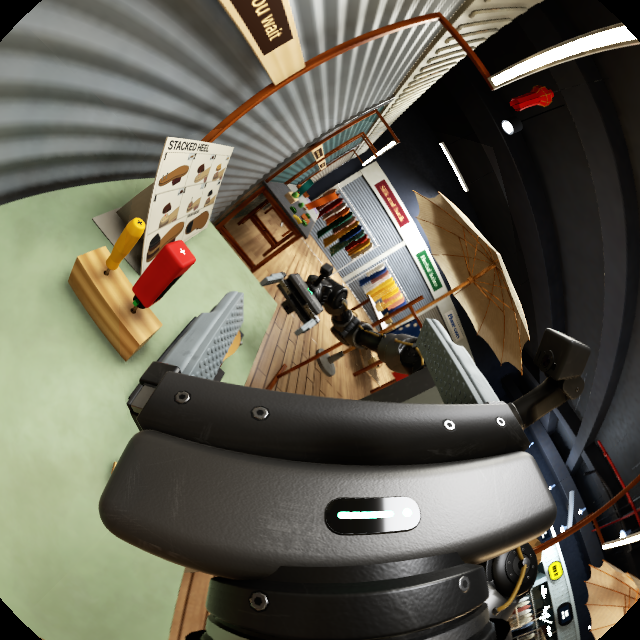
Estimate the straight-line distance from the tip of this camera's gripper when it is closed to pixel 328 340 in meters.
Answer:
3.809

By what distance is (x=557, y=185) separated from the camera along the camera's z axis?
8.622ft

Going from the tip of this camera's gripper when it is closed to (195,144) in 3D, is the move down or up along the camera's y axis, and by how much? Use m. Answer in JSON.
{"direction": "up", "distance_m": 0.391}

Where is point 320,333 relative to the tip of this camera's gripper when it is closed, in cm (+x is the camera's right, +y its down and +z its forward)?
(-0.2, 20.1, 365.0)

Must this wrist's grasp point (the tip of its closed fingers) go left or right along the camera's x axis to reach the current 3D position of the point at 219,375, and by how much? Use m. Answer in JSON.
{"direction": "left", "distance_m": 0.165}

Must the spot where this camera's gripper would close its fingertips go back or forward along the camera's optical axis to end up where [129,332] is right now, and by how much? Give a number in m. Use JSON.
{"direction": "forward", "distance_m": 0.173}

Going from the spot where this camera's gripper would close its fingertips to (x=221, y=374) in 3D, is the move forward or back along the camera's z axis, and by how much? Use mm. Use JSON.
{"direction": "forward", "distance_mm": 223}

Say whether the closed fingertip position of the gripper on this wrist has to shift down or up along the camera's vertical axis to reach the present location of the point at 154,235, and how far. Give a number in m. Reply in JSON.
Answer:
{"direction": "up", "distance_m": 0.185}

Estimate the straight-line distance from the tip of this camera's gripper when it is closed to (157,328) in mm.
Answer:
370

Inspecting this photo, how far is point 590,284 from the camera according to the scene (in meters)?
2.924

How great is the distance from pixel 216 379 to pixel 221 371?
0.021 m

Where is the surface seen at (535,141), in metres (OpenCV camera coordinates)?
(3.682, -3.050, 2.463)

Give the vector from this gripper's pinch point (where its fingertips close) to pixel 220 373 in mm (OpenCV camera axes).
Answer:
(-165, 84, 222)

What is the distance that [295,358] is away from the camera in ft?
8.983

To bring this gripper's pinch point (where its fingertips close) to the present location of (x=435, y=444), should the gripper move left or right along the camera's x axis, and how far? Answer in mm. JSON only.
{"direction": "right", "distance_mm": 20}

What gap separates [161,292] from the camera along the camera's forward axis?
31.3 cm

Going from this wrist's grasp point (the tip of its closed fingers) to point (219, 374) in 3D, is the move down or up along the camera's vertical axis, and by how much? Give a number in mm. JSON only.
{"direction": "down", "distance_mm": 85}

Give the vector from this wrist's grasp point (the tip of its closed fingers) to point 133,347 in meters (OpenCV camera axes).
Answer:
(-0.313, 0.045, 0.186)
